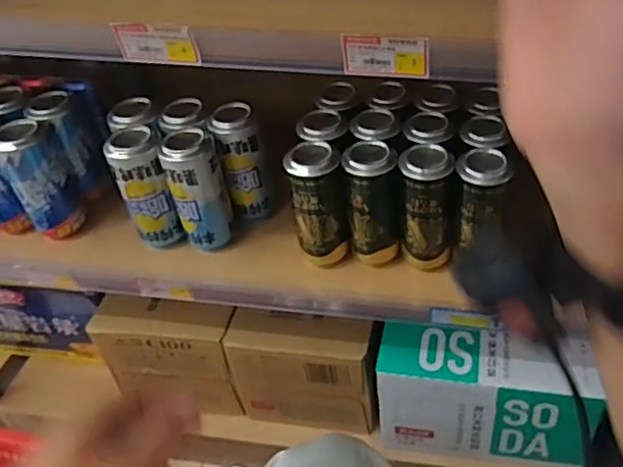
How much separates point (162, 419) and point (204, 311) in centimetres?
53.0

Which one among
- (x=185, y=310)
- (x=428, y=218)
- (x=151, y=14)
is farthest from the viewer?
(x=185, y=310)

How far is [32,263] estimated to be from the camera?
2.760 feet

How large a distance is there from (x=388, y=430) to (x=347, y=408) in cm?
6.9

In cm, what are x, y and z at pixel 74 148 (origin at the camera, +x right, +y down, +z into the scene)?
(-30.9, -11.9, 84.7)

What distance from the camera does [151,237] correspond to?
816 millimetres

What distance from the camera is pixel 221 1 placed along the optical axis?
0.607m

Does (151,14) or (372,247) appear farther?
(372,247)

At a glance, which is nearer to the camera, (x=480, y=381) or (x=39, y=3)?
(x=39, y=3)

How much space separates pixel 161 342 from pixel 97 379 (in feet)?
1.168

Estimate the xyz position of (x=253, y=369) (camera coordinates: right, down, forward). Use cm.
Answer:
(-7.5, 18.7, 89.3)

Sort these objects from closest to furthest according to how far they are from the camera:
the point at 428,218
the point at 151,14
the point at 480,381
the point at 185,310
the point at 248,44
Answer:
1. the point at 248,44
2. the point at 151,14
3. the point at 428,218
4. the point at 480,381
5. the point at 185,310

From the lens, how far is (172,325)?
909 mm

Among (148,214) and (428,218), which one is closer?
(428,218)

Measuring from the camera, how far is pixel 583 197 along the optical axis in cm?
19.6

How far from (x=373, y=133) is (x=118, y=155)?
30.0cm

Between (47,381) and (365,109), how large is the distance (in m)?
0.782

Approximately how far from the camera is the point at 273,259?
818mm

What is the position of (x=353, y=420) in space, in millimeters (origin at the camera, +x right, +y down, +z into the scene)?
(69, 276, 934)

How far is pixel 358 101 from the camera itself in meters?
0.753

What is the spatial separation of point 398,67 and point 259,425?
675 mm

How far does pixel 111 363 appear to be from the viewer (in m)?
0.970

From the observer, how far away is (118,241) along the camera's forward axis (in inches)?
33.33
